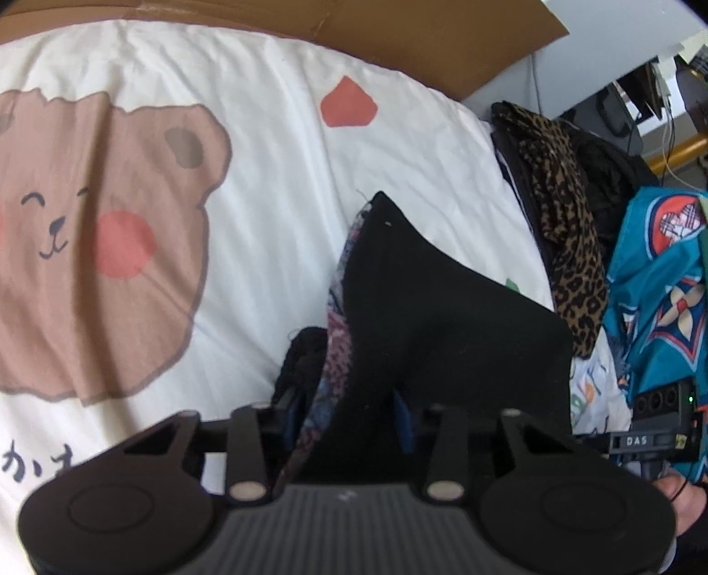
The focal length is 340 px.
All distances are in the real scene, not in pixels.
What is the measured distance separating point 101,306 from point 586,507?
0.677 feet

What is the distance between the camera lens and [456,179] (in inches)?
11.17

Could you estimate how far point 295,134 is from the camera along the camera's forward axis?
0.782 ft

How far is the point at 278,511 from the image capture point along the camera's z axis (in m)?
0.047

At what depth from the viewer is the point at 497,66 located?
348 millimetres

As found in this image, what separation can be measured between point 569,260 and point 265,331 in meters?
0.333

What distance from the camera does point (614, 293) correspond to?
490 millimetres

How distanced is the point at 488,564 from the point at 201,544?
0.146 feet

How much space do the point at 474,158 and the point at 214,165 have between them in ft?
0.807

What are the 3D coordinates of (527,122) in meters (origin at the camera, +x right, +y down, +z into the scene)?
(0.234, -0.226, 0.366)

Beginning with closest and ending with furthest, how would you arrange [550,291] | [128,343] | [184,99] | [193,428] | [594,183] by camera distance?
[193,428] < [128,343] < [184,99] < [550,291] < [594,183]

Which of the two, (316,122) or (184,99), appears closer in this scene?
(184,99)

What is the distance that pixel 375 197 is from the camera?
0.231 metres

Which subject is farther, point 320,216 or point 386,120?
point 386,120

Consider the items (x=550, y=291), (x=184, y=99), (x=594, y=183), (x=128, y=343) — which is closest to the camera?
(x=128, y=343)

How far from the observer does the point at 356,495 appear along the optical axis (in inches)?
2.10

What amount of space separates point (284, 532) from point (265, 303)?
0.158 m

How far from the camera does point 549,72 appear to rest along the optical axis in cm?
35.2

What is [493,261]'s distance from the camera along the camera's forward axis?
10.65 inches

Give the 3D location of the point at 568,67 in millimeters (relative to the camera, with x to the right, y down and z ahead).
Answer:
(321, -335, 336)

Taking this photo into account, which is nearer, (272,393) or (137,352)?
(137,352)

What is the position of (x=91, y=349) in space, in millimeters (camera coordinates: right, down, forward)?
(-134, 30, 128)

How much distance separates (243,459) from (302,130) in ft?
0.797
